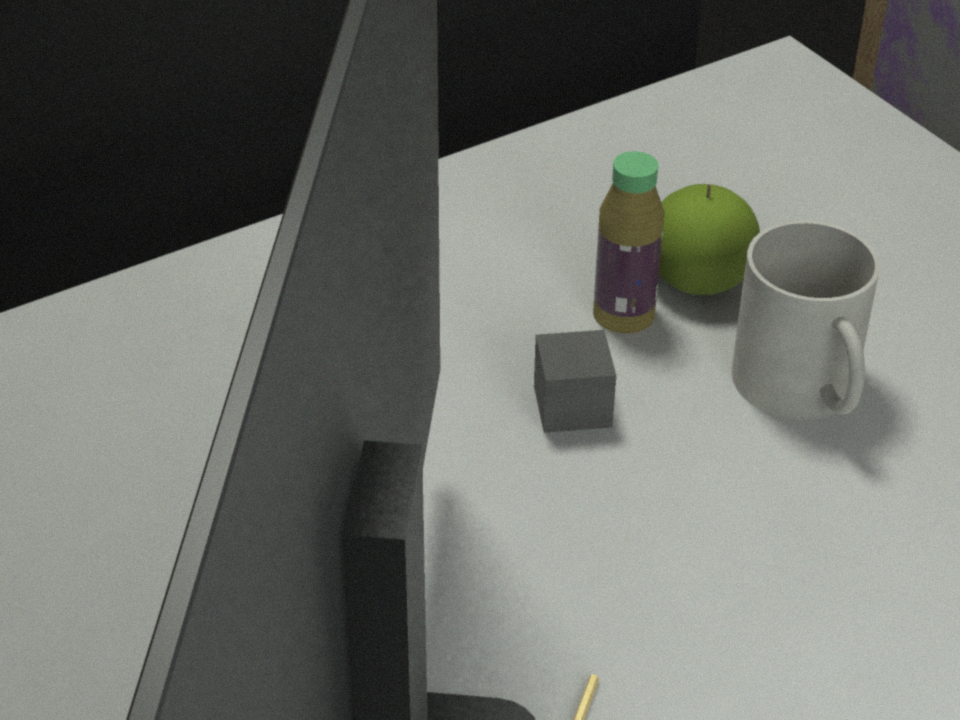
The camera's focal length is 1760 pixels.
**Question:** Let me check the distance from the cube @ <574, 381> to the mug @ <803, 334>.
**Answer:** 149 millimetres

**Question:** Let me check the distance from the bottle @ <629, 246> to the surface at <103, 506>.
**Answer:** 385 millimetres

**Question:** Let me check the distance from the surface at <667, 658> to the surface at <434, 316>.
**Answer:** 240 millimetres

